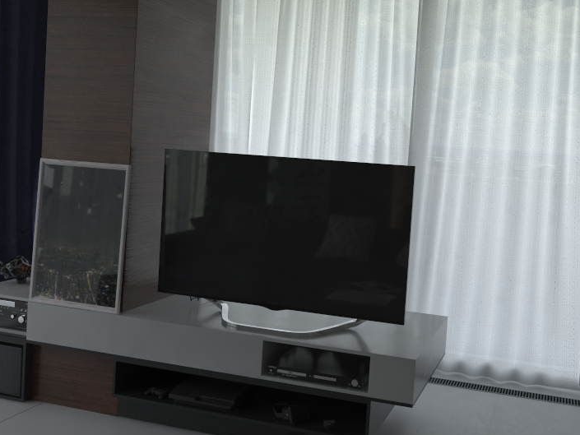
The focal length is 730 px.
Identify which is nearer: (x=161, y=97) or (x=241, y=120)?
(x=161, y=97)

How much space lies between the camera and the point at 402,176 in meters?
3.15

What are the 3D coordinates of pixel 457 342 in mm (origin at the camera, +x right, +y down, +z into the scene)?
(1031, 767, 4443)

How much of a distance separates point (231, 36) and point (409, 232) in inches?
92.3

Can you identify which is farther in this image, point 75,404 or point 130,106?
point 75,404

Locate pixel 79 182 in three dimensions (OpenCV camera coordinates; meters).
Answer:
(-1.01, -0.17, 3.55)

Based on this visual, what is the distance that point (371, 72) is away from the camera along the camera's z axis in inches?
179

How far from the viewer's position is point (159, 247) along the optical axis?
3.78m

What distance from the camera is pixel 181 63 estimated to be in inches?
150

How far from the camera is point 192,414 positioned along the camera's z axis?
3433 millimetres

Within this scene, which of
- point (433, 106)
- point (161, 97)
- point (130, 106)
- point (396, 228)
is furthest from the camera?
point (433, 106)

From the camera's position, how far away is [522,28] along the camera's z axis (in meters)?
4.14

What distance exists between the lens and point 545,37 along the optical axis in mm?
4143

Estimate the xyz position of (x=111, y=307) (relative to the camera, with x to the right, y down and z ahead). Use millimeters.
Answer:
(-835, 419, 3500)

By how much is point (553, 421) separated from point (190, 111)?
2.52m

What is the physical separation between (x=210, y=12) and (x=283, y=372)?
2.04 m

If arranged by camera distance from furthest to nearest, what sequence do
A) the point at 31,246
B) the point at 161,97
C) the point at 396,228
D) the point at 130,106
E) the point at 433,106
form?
1. the point at 31,246
2. the point at 433,106
3. the point at 161,97
4. the point at 130,106
5. the point at 396,228

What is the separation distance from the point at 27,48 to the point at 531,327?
3.83m

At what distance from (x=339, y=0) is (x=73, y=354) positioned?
8.71 feet

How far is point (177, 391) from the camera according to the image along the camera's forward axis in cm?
342

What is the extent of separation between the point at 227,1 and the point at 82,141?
177 cm

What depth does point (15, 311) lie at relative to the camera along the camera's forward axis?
3758 mm

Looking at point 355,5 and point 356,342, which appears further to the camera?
point 355,5
